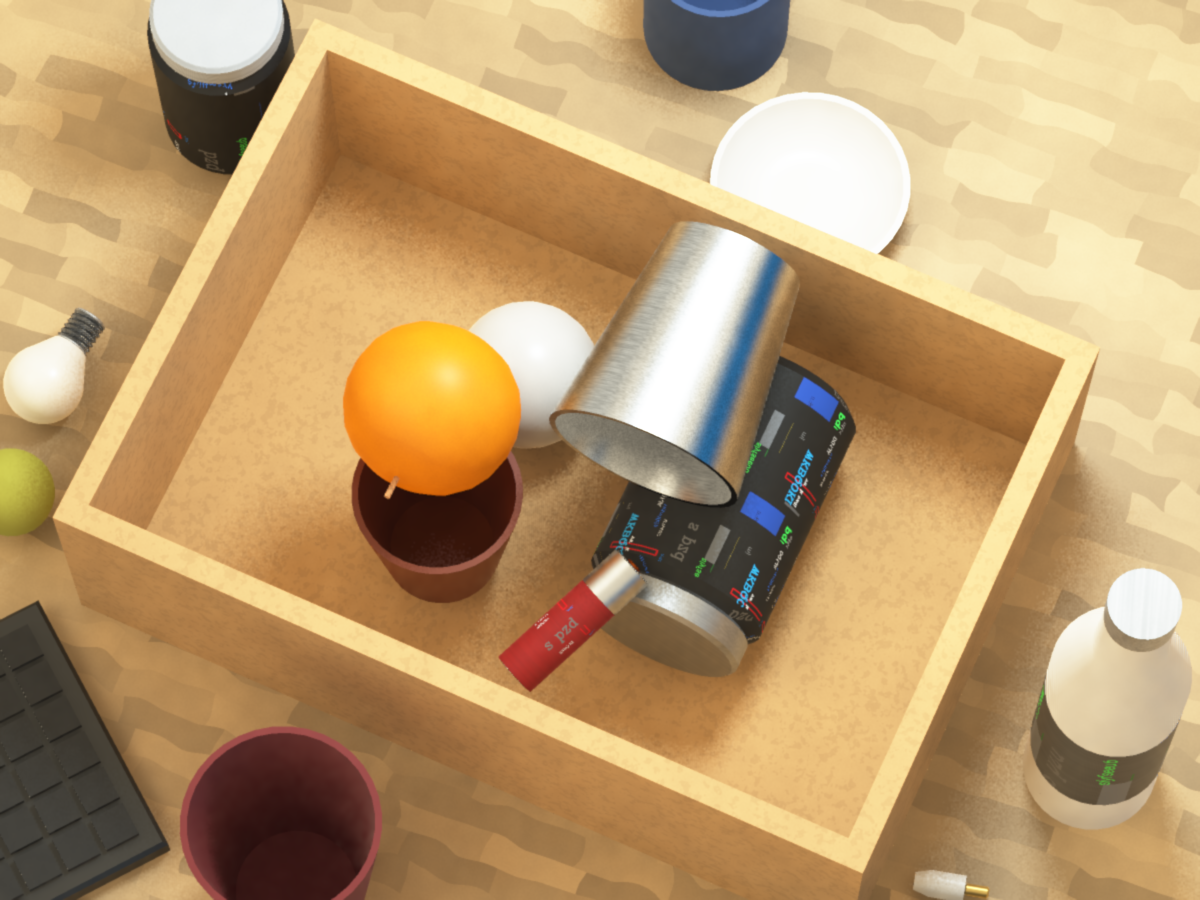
For this image, determine the depth of the jar at pixel column 217, row 72. Answer in m. Digits only. Answer: 2.12
Need depth of the bulb at pixel column 52, row 371 from the camera. Answer in m. Digits only. Answer: 2.16
Give me the range from the camera to the bowl at pixel column 818, row 166. Answer in m. Digits only. Answer: 2.23
Estimate how far from the lens the spot at column 927, row 604 is. Answer in m. Digits only. Answer: 2.15
What's the depth to the spot at column 511, row 825? Answer in m. Digits only. Answer: 2.12
I'd like the distance from the camera to the spot at column 908, row 710. Answer in m. Digits only. Answer: 2.01
what depth is the plug at pixel column 947, row 886 at
Answer in m. Digits only. Answer: 2.10
distance camera the spot at column 374, row 211
Answer in m. Digits only. Answer: 2.22
